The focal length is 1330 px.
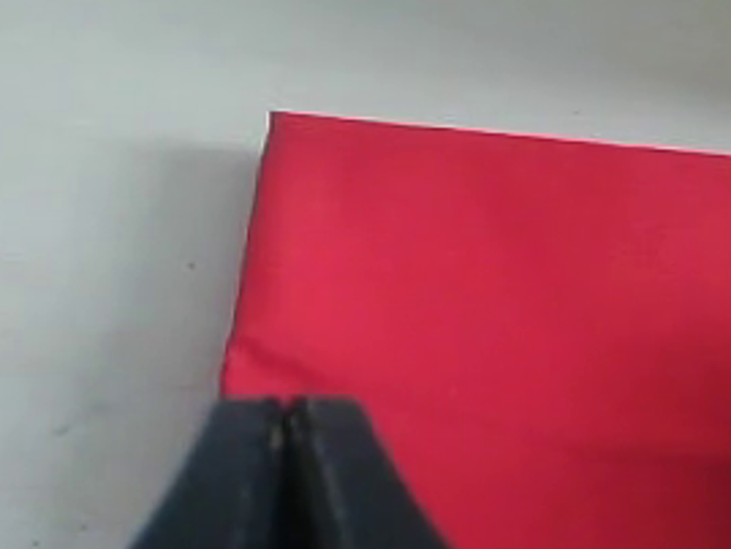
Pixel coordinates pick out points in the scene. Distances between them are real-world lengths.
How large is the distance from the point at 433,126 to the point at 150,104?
100 millimetres

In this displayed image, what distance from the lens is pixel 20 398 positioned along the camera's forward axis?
351mm

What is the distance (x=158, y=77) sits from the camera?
0.47 m

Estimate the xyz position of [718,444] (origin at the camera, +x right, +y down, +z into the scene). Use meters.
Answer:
(0.089, 0.042, 0.354)

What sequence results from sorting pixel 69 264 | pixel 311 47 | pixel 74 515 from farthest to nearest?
1. pixel 311 47
2. pixel 69 264
3. pixel 74 515

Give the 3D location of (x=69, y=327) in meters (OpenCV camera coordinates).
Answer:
(-0.083, 0.015, 0.373)

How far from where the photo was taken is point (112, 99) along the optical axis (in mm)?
460

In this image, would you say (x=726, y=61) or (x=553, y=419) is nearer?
(x=553, y=419)

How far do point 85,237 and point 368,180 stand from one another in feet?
0.29

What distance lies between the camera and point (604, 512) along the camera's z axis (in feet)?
1.10

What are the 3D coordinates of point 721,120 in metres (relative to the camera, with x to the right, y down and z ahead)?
(0.128, -0.056, 0.490)

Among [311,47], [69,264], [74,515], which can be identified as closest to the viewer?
[74,515]

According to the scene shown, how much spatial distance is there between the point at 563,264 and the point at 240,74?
0.15 m

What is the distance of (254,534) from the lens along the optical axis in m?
0.09

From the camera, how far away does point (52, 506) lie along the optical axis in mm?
326

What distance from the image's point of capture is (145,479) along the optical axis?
33.5cm

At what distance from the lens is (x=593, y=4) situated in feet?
1.80

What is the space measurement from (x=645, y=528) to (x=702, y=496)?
0.062ft

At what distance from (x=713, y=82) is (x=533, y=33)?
0.07 m

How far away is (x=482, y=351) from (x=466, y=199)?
62 millimetres

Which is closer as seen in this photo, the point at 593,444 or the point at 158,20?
the point at 593,444

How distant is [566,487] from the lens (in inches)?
13.35

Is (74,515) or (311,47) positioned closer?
(74,515)
